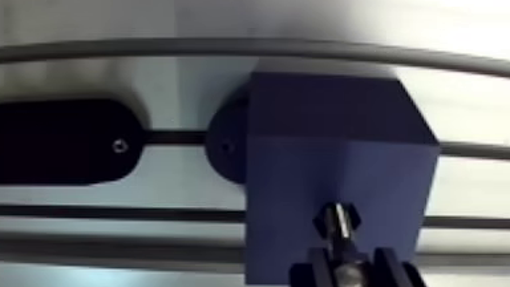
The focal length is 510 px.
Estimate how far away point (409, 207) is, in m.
0.203
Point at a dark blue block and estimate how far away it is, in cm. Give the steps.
Pixel: (343, 144)
Opposite edges: (247, 177), (429, 184)
Span in pixels = √((429 - 247)² + (184 - 177)²) = 182 px
Real span ≈ 7.2 cm
Depth = focal length × real span / span in pixels = 510 × 7.2 / 182 = 20.2 cm
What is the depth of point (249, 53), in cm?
23.7
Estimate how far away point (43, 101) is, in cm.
24.7
